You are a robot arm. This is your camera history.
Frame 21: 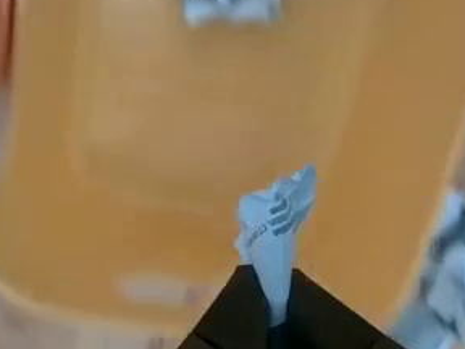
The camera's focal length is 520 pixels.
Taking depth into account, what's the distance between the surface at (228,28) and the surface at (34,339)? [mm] approximately 177 mm
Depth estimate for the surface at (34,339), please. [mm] approximately 255 mm
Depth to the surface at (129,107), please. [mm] approximately 217 mm
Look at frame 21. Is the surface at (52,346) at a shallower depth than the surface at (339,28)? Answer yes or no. no
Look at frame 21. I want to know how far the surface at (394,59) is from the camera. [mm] approximately 199 mm
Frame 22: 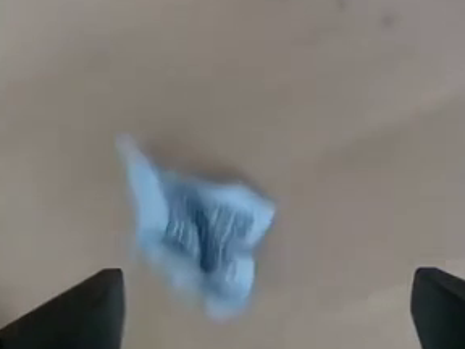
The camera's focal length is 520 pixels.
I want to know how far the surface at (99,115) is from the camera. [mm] approximately 119 mm
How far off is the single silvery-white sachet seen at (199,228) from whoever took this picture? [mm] approximately 126 mm
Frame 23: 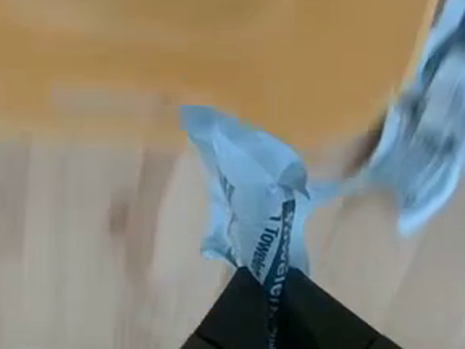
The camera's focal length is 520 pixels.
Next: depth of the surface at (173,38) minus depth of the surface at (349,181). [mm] approximately -38 mm
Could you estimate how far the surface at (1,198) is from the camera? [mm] approximately 214 mm
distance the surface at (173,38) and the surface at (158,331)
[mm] approximately 143 mm
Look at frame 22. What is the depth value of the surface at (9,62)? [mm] approximately 114 mm
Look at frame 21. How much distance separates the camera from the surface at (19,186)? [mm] approximately 185 mm
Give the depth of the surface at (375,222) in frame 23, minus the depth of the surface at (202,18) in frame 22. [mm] 135 mm
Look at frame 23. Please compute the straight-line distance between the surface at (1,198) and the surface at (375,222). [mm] approximately 166 mm
